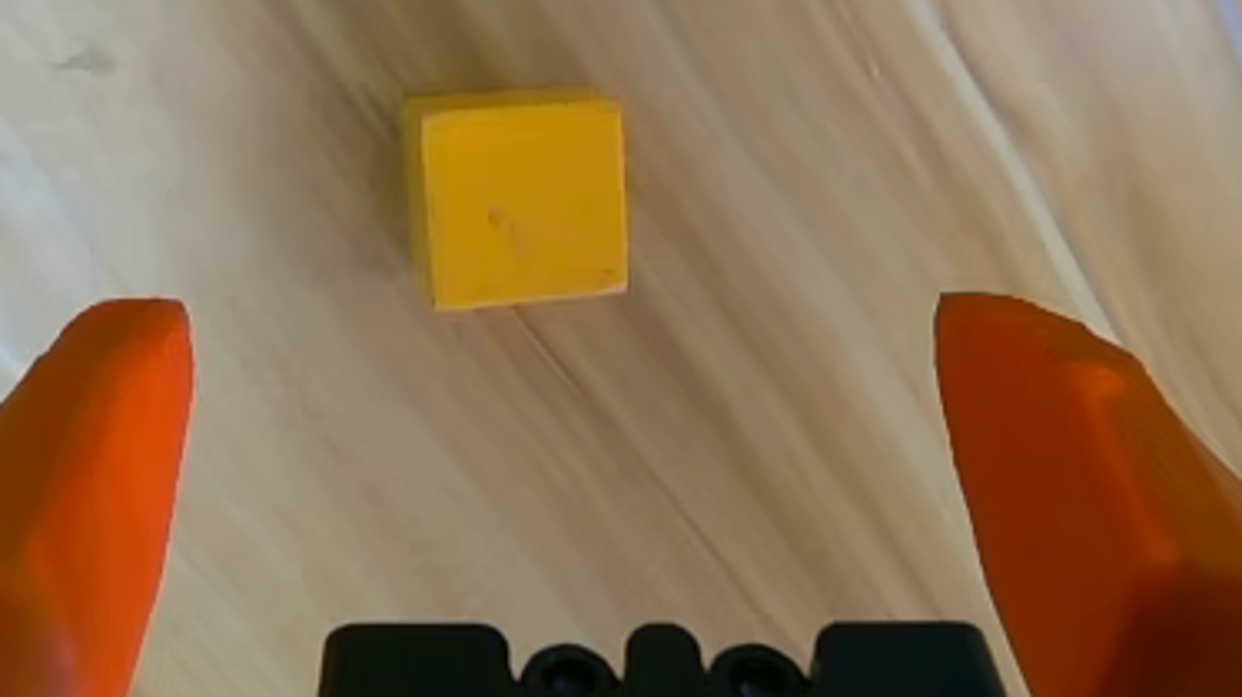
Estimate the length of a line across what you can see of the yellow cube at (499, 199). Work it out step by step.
Actual span ≈ 4.3 cm
Edge pixels: (410, 205), (625, 192)
Span in pixels = √((625 − 410)² + (205 − 192)²) = 215 px
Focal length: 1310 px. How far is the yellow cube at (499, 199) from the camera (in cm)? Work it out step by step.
Distance = focal length × actual span ÷ span in pixels = 1310 × 4.3 ÷ 215 = 26.2 cm
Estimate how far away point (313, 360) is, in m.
0.296
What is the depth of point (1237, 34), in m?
0.324
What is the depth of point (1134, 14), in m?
0.318
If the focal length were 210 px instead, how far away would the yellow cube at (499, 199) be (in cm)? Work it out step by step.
Distance = focal length × actual span ÷ span in pixels = 210 × 4.3 ÷ 215 = 4.2 cm
